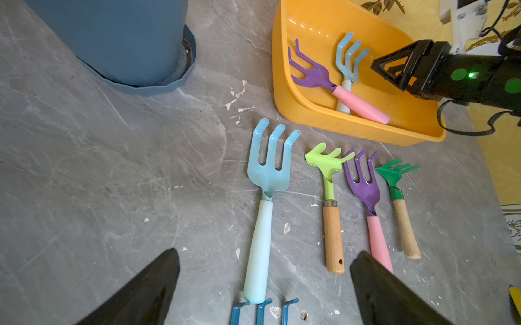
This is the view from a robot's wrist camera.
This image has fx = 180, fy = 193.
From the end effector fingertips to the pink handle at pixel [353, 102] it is 30 centimeters.
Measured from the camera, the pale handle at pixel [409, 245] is 30 centimeters away.
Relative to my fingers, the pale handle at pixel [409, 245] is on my right.
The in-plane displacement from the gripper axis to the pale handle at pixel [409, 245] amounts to 24 centimeters to the right and 17 centimeters down.
